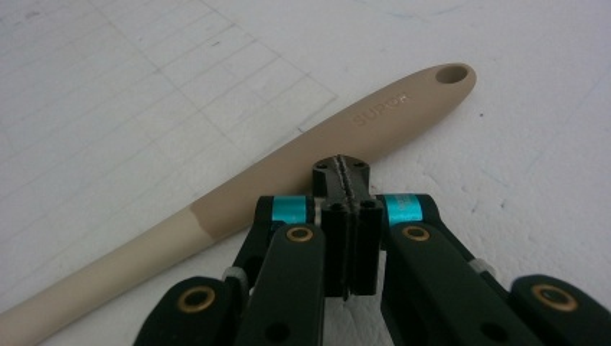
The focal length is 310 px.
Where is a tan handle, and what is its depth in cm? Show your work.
Position in the image: (376, 126)
Endpoints: (223, 183), (247, 224)
Apparent span = √((247 − 223)² + (224 − 183)²) = 48 px
Physical span ≈ 1.5 cm
Depth = focal length × physical span ÷ apparent span = 310 × 1.5 ÷ 48 = 9.7 cm
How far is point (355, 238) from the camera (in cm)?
7.4
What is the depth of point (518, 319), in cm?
4.6
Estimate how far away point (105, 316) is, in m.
0.099
